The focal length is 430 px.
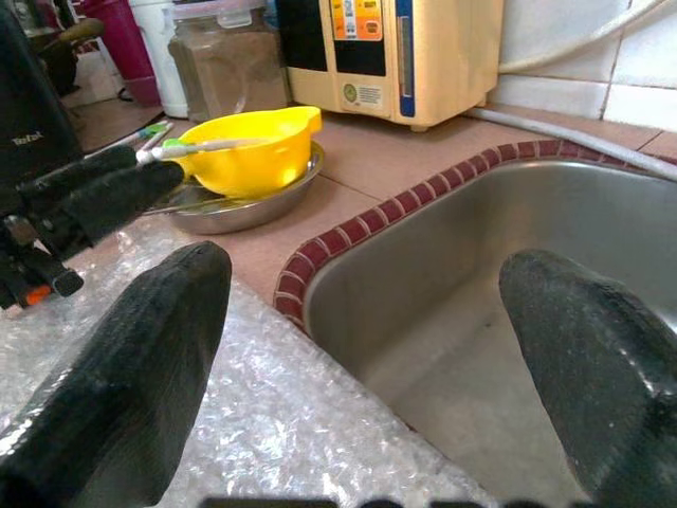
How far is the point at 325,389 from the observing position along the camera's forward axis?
0.150 m

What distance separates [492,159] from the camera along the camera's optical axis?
0.394 meters

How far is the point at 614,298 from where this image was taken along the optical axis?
69 mm

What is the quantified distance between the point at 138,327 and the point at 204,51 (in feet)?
1.561

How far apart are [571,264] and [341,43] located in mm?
413

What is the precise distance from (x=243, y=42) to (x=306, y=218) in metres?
0.265

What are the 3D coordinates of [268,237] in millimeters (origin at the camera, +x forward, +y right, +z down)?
(314, -51, -7)

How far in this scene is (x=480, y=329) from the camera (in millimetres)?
416

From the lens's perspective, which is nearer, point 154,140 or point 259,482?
point 259,482

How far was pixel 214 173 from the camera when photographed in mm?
322

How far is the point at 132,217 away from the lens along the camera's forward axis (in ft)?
0.802

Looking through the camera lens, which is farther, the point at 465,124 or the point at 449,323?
the point at 465,124

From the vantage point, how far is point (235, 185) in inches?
12.90

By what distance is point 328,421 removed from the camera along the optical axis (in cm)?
14.0

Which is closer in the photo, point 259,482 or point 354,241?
point 259,482

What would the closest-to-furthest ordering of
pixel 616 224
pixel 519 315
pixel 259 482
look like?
1. pixel 519 315
2. pixel 259 482
3. pixel 616 224

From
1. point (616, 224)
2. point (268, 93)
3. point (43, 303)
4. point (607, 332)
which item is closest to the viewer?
point (607, 332)

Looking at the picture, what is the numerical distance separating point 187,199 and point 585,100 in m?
0.406

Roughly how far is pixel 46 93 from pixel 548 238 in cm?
53.4

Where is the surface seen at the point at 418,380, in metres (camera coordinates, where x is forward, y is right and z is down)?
(0.379, 0.073, 0.120)

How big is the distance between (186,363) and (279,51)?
0.509 m

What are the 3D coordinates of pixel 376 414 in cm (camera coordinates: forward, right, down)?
(14.2, 1.3, 5.6)

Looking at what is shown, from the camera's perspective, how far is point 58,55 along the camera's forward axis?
55.7cm
